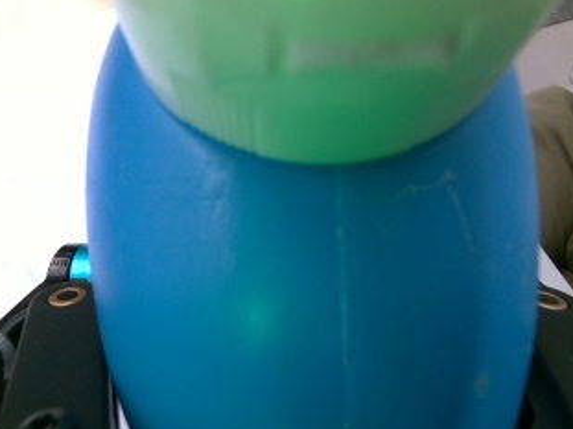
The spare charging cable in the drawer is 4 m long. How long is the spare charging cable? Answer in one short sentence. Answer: The spare charging cable is 4 m long.
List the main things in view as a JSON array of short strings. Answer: ["blue bottle with green cap", "black gripper parts"]
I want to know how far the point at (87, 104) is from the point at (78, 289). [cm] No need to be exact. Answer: 26 cm.
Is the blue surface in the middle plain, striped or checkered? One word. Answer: Plain
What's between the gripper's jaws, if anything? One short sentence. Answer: A blue bottle with a green cap is between the jaws.
